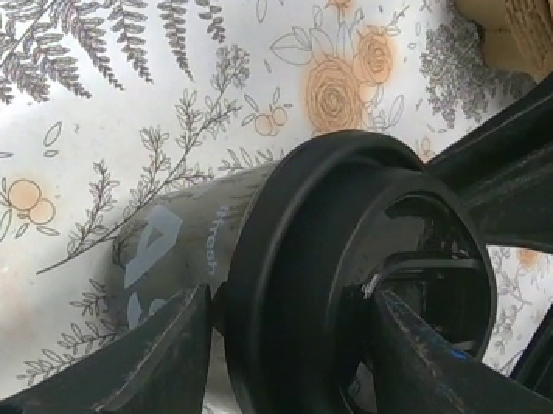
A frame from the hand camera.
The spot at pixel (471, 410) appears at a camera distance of 74 mm.
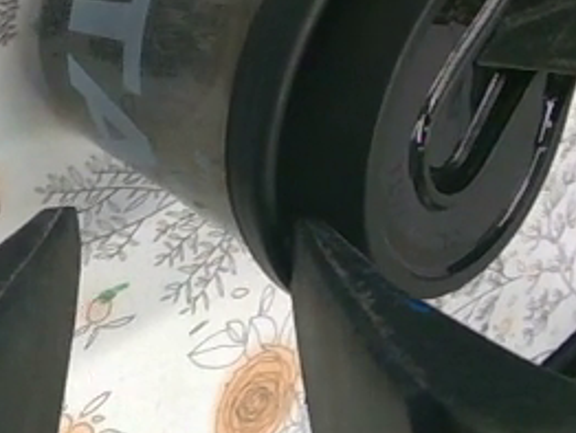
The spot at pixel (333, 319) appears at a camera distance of 111 mm.
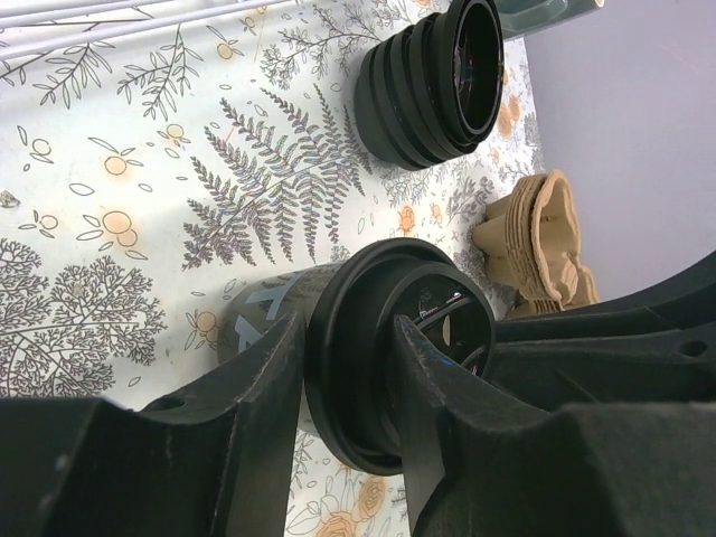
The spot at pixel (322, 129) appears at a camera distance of 277 mm.
